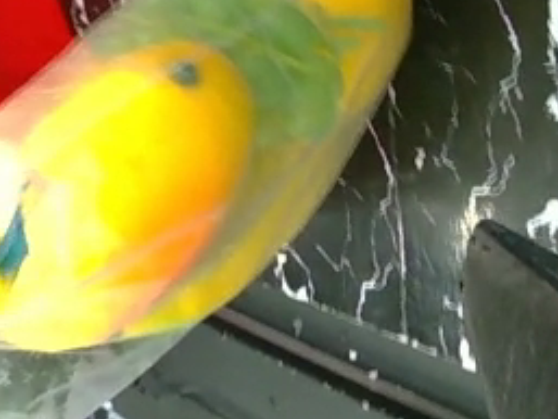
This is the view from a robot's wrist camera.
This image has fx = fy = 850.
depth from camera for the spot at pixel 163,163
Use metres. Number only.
0.217
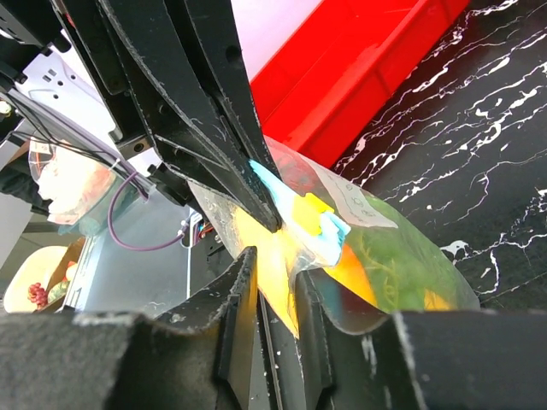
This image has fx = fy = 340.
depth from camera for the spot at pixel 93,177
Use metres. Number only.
0.857
